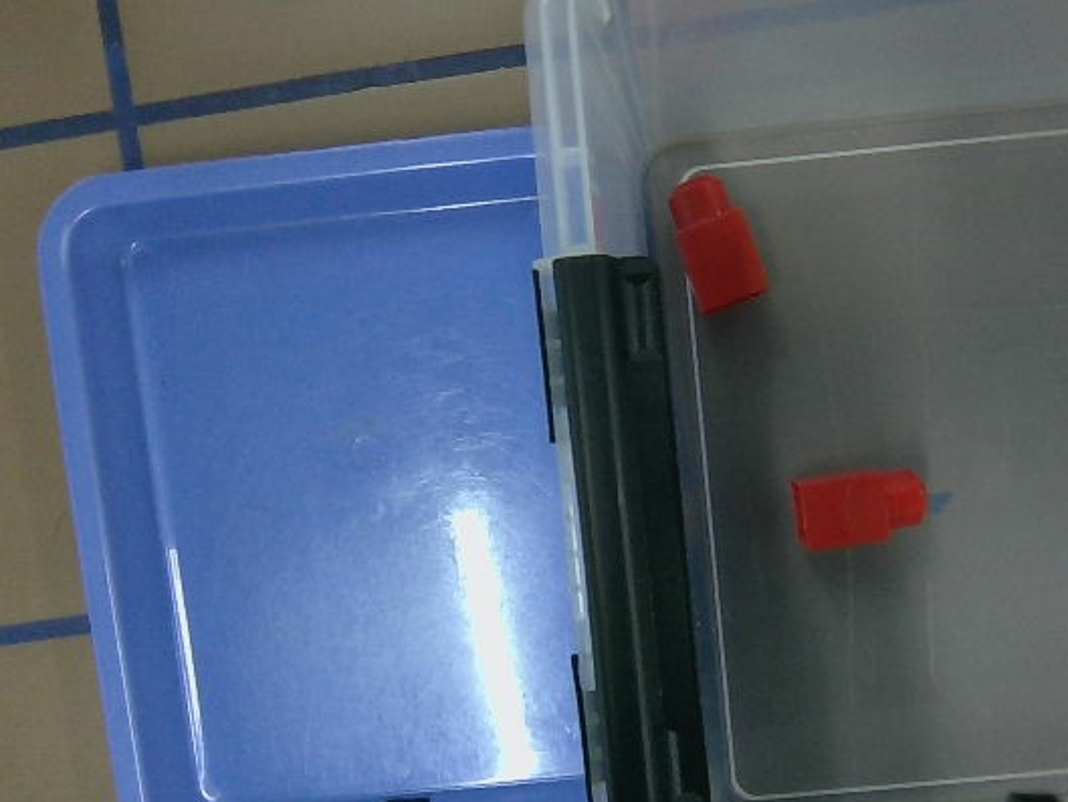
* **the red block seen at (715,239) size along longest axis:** 2 inches.
